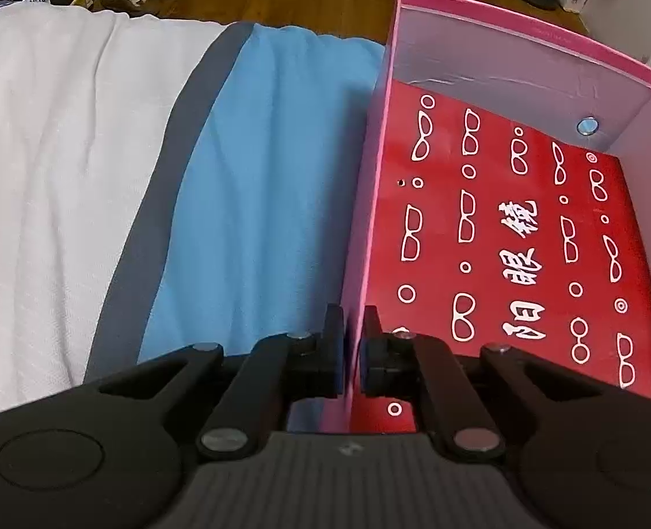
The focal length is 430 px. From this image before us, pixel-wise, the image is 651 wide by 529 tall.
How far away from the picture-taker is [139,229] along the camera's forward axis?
0.249 m

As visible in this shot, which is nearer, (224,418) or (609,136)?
(224,418)

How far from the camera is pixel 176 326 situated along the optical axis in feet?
0.751

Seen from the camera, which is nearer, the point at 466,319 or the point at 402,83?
the point at 466,319

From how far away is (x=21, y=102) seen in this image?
277 mm

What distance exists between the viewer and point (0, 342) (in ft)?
0.669

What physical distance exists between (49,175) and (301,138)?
18.6 centimetres

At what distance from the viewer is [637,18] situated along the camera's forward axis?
98.2cm

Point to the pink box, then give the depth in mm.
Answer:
[369,205], 163 mm

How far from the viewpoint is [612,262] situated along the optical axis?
0.239 m

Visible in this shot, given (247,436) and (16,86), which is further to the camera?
(16,86)

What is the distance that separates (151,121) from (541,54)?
0.281 metres

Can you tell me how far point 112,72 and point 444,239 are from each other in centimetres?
29.4

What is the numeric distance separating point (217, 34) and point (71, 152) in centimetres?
17.5

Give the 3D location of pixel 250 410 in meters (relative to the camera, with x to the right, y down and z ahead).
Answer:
(-0.013, 0.026, 0.072)

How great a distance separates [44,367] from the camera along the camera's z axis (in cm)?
20.1

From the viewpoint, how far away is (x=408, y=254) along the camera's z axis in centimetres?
23.8

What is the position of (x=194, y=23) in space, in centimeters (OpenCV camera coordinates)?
(-13.0, -22.8, 35.5)
